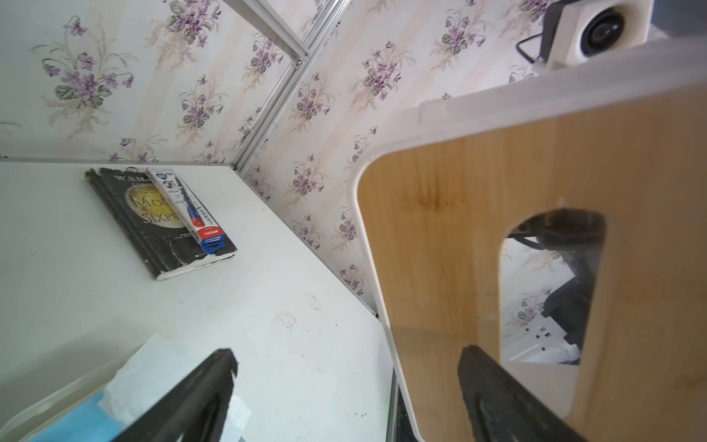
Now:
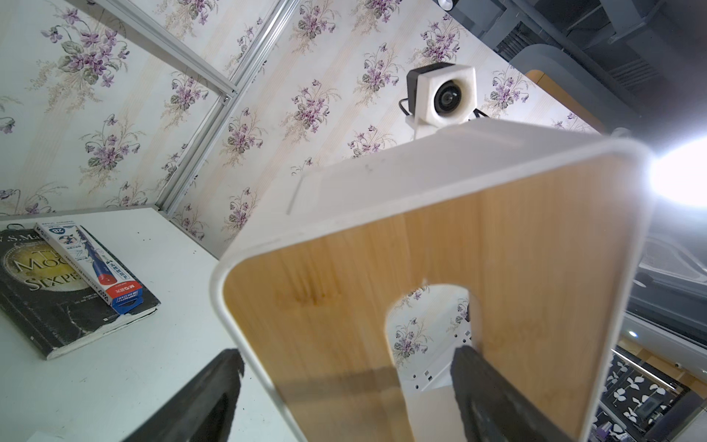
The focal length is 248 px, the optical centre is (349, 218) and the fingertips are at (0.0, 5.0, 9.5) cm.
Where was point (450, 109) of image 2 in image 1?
[604, 47]
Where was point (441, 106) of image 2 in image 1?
[590, 43]
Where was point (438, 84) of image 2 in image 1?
[593, 13]
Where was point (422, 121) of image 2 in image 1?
[558, 65]
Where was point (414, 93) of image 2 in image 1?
[553, 29]
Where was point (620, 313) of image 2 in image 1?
out of view
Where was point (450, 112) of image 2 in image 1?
[603, 50]
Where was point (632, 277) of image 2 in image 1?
out of view
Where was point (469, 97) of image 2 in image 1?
[637, 28]
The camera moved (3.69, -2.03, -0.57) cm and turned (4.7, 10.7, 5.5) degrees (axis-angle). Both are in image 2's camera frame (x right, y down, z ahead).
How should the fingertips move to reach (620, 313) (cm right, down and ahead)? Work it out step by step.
Same point in image 1: out of view, so can't triangulate
Depth ≈ 8.6 cm
Right of the camera ≈ 9.5 cm
Down from the camera ≈ 3.1 cm
Offset = (right, down, depth) - fingertips = (9.5, 3.1, 8.6) - (0.0, 5.0, 9.5) = (9.5, -1.9, -0.9) cm
Between the fingers? no
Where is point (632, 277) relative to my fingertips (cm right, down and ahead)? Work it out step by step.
Same point in image 1: out of view, so can't triangulate
Depth ≈ 8.1 cm
Right of the camera = (x - centre x) × depth / focal length = (632 - 349) × 8.1 / 248 = 9.2 cm
Down from the camera = (y - centre y) × depth / focal length = (277 - 218) × 8.1 / 248 = 1.9 cm
Offset = (right, down, depth) - fingertips = (9.2, 1.9, 8.1) - (0.0, 5.0, 9.5) = (9.2, -3.1, -1.4) cm
Between the fingers? no
